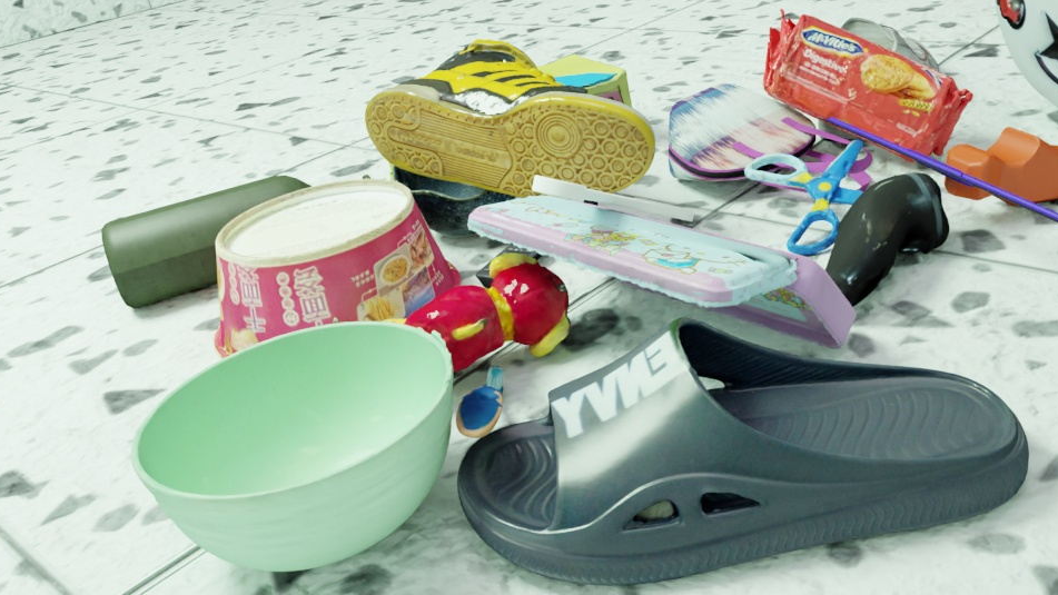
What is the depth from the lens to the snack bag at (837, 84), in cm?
84.8
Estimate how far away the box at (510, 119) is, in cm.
96.8
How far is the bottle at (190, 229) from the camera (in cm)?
82.5
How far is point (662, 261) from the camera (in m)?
0.589
